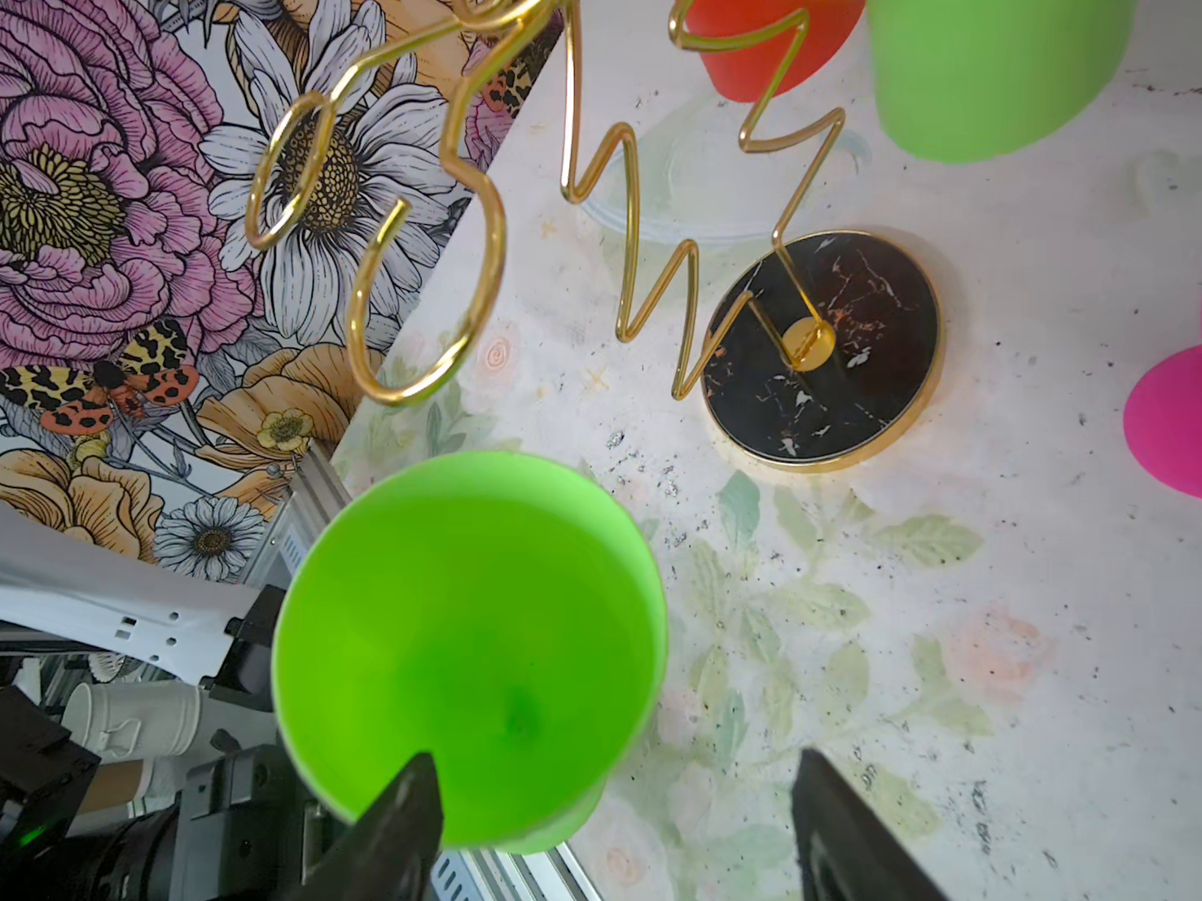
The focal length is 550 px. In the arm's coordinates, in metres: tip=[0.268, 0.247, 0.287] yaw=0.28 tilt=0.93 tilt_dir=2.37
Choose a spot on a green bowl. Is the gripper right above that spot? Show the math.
Green bowl: at (404, 662)
Spot straight below the gripper: (873, 689)
Error right in the picture ≈ -0.071 m
Error up in the picture ≈ 0.018 m
Picture right, in the arm's axes = (cos(yaw), sin(yaw)) = (cos(0.28), sin(0.28)) = (0.961, 0.276)
Picture up, in the arm's axes = (-sin(yaw), cos(yaw)) = (-0.276, 0.961)
Move = error right × picture right + error up × picture up = -0.071 × (0.961, 0.276) + 0.018 × (-0.276, 0.961) = (-0.073, -0.002) m
Target = tip + move = (0.268, 0.247) + (-0.073, -0.002) = (0.195, 0.245) m
Distance to move = √((-0.073)² + (-0.002)²) = 0.073 m
Lined up (within 0.02 m)? 0.073 ≥ 0.02, so no
